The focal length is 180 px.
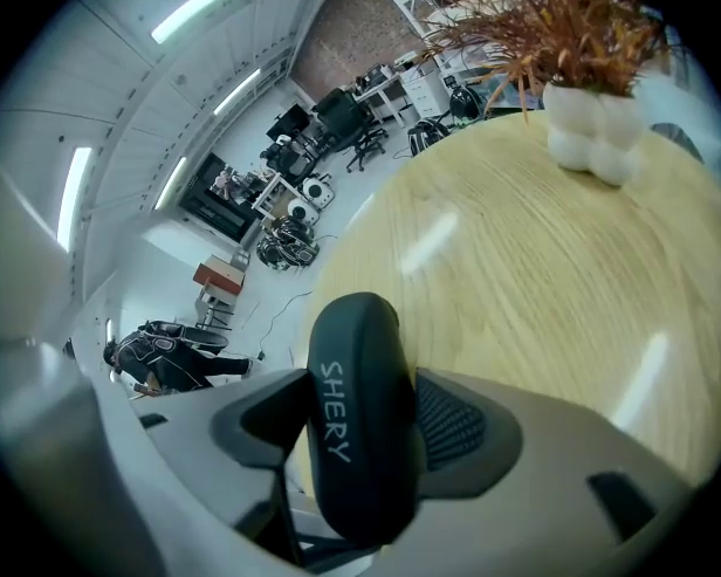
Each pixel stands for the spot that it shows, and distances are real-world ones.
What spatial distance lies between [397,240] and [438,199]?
66 millimetres

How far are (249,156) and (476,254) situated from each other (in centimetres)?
557.7

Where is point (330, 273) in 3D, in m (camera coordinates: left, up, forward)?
(0.040, 0.020, 0.234)

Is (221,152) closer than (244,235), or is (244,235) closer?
(221,152)

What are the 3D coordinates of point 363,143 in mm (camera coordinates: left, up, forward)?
(-51, 2344, 2352)

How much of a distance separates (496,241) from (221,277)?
12.809ft

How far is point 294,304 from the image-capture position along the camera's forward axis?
1701mm

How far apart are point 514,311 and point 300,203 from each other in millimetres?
2364

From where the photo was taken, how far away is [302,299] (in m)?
1.658

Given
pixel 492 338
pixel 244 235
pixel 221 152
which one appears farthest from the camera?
pixel 244 235

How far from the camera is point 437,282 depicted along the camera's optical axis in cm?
13.8

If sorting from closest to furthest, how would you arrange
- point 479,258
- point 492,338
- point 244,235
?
point 492,338, point 479,258, point 244,235

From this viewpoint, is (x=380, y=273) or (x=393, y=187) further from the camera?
(x=393, y=187)

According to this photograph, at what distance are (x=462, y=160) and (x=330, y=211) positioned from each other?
215.5 centimetres

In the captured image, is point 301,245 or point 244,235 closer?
point 301,245

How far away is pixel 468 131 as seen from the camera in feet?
0.612

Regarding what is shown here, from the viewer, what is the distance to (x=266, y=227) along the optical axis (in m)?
2.271

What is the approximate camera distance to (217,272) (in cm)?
280.2

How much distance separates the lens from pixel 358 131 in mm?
1847

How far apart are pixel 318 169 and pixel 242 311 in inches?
136.43

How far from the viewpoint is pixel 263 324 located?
195.3 cm

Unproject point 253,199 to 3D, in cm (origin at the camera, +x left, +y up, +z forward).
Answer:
(154.3, 126.8, 213.6)

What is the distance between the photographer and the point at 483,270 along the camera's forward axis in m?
0.117
